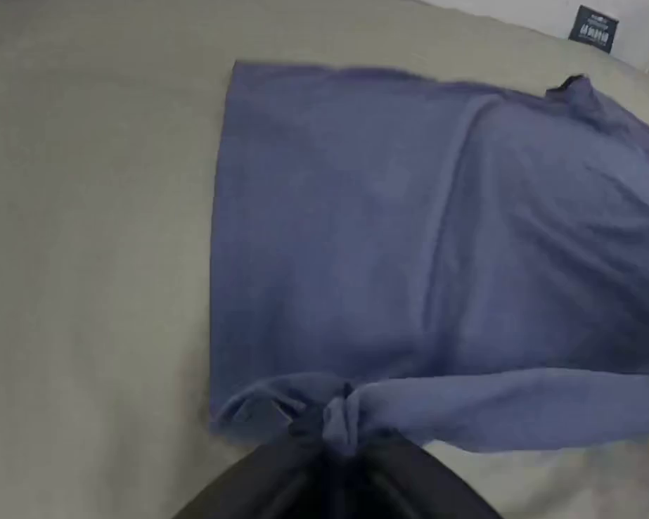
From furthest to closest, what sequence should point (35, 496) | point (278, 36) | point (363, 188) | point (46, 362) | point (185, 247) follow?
point (278, 36)
point (363, 188)
point (185, 247)
point (46, 362)
point (35, 496)

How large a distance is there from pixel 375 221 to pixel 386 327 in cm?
8.0

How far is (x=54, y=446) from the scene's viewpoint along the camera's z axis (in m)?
0.156

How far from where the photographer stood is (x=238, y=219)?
0.260 metres

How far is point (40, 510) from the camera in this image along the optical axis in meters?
0.135

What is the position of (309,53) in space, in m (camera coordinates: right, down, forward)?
(-0.022, -0.260, 0.462)

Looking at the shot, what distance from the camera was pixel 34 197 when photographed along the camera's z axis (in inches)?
9.86

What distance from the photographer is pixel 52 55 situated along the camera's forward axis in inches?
16.25

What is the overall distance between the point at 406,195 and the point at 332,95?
15.2 cm

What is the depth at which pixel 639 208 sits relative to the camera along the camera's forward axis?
1.089ft

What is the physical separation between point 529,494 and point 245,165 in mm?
286

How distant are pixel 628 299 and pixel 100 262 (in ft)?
1.237

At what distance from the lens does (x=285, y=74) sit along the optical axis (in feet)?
1.275

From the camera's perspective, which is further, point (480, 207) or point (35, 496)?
point (480, 207)

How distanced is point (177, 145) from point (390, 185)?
0.174 m

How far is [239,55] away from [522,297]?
15.95 inches

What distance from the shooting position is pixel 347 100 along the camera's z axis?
37.0 centimetres

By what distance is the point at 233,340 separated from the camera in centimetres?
20.8

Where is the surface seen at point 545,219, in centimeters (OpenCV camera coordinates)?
(18.1, -3.1, 29.3)

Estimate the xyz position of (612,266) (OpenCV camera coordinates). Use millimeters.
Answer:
(234, 8, 269)

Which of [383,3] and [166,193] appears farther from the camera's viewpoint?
[383,3]

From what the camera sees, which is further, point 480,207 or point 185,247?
point 480,207

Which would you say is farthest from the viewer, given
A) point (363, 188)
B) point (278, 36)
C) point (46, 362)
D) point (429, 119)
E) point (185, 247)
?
point (278, 36)
